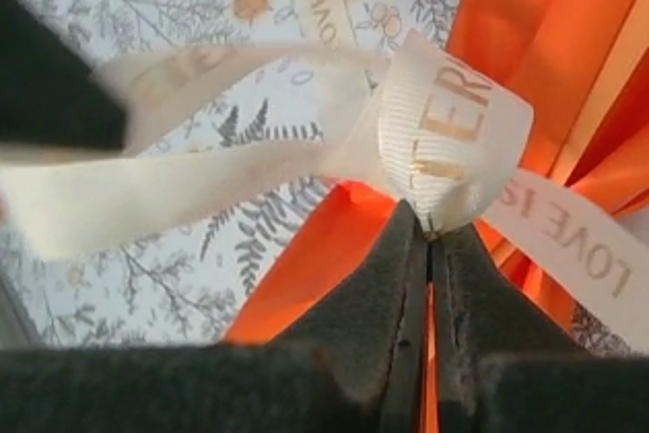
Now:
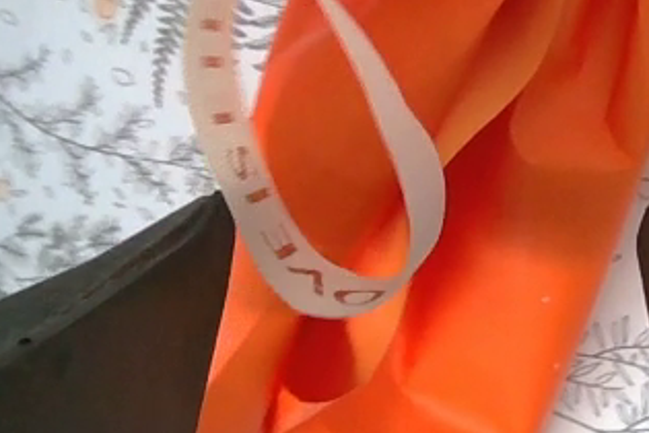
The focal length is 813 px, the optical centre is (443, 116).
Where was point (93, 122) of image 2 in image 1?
[153, 252]
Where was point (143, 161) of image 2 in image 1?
[177, 297]
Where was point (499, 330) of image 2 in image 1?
out of view
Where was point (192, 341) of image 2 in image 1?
on the gripper
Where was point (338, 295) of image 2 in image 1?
moved
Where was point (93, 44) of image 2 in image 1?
hidden
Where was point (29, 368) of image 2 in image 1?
on the gripper
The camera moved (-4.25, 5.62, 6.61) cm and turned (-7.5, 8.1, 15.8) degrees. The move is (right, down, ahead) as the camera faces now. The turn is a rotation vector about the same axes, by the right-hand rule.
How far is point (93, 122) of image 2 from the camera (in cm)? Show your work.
Same point in image 1: (153, 252)
Lens distortion: small
Corrected for the turn = (153, 252) rotated by (7.5, -8.1, -15.8) degrees = (61, 243)
Shift in y = 243 - 122 = 121 px
Pixels from centre = 243 - 116 = 127 px
Depth = (focal length · move down - pixels from centre · move ahead) / shift = (813 · 5.62 - 127 · 6.61) / 121 = (4569.06 - 839.47) / 121 = 3729.59 / 121 = 30.8 cm
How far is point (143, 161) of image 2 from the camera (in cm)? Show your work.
Same point in image 1: (177, 297)
Lens distortion: small
Corrected for the turn = (177, 297) rotated by (7.5, -8.1, -15.8) degrees = (101, 278)
Shift in y = 278 - 161 = 117 px
Pixels from centre = 278 - 116 = 162 px
Depth = (focal length · move down - pixels from centre · move ahead) / shift = (813 · 5.62 - 162 · 6.61) / 117 = (4569.06 - 1070.82) / 117 = 3498.24 / 117 = 29.9 cm
